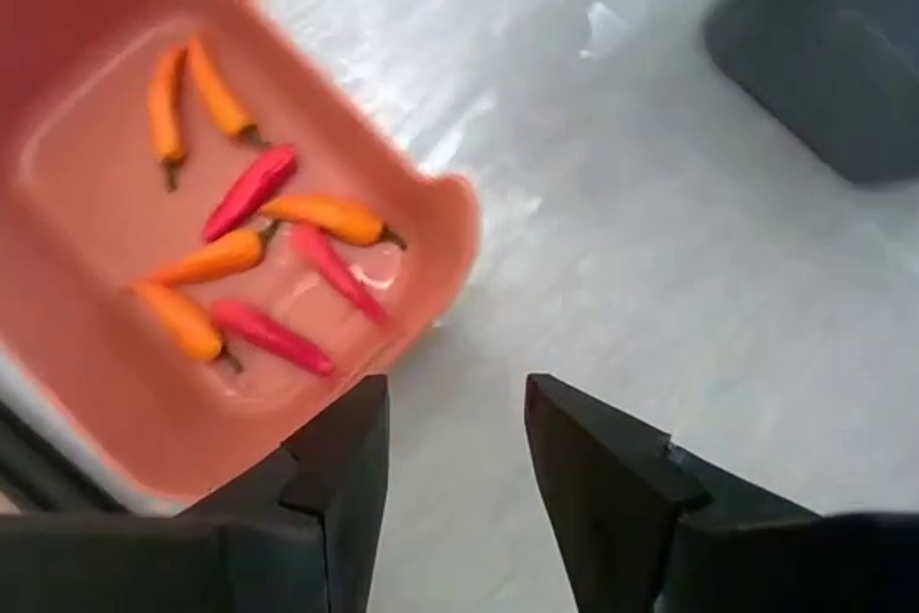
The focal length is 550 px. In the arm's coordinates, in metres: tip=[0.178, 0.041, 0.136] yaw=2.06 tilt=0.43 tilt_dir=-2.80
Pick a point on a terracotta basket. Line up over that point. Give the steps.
Terracotta basket: pixel (11, 177)
Where the gripper would land: (407, 379)
Error right in the picture: about -0.180 m
Error up in the picture: about 0.090 m
Picture right, in the arm's axes = (cos(yaw), sin(yaw)) = (cos(2.06), sin(2.06)) = (-0.470, 0.883)
Picture up, in the arm's axes = (-sin(yaw), cos(yaw)) = (-0.883, -0.470)
Move = error right * picture right + error up * picture up = -0.180 * (-0.470, 0.883) + 0.090 * (-0.883, -0.470) = (0.005, -0.201) m
Target = tip + move = (0.178, 0.041) + (0.005, -0.201) = (0.183, -0.160) m
Length of the move = sqrt(0.005^2 + (-0.201)^2) = 0.201 m
Lined up before the move (within 0.02 m)? 0.201 >= 0.02, so no
